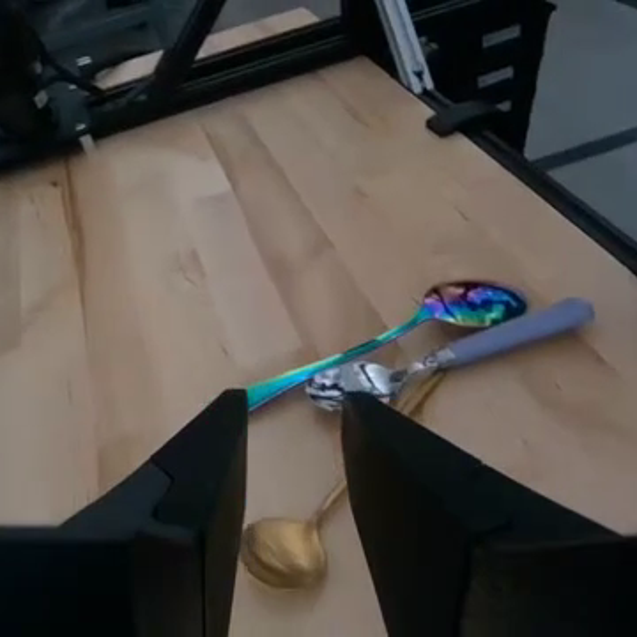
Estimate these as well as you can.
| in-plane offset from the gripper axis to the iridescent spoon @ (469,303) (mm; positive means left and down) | [-116, 47] |
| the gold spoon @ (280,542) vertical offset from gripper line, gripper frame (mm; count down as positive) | 124 |
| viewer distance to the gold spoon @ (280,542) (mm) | 257 |
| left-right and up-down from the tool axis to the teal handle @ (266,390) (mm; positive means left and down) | [3, 90] |
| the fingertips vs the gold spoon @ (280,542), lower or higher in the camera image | higher |
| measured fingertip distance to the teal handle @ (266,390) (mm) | 214 |
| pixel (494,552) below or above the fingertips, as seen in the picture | below |
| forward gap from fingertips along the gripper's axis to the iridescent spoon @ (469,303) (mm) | 222 |
